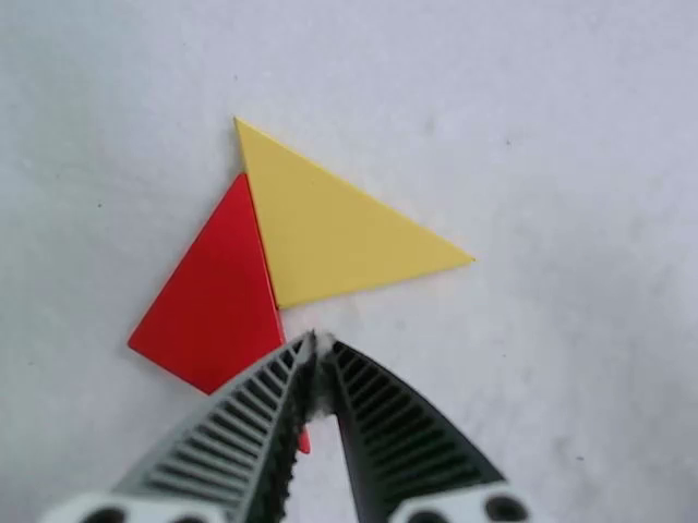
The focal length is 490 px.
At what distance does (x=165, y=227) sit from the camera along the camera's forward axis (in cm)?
16.3

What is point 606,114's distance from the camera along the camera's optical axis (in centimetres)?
16.5

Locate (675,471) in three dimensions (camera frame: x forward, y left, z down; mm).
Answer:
(160, -110, 70)

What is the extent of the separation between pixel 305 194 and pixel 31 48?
10.8cm

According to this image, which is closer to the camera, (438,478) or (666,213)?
(438,478)

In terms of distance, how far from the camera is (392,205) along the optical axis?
0.163 metres

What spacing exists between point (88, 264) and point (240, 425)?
96 millimetres

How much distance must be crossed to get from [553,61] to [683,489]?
0.147m

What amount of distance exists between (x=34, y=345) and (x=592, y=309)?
0.181 metres

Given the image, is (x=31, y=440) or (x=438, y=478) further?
(x=31, y=440)

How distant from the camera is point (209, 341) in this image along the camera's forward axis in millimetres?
153

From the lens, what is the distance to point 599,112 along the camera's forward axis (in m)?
0.165

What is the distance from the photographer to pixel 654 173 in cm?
16.5

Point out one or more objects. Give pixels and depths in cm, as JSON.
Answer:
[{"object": "red triangle", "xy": [214, 300], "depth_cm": 15.4}]

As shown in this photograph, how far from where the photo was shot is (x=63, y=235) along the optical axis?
16.3cm

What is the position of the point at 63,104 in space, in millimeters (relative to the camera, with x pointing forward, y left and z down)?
(167, 92, -51)

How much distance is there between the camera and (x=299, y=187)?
0.510 ft
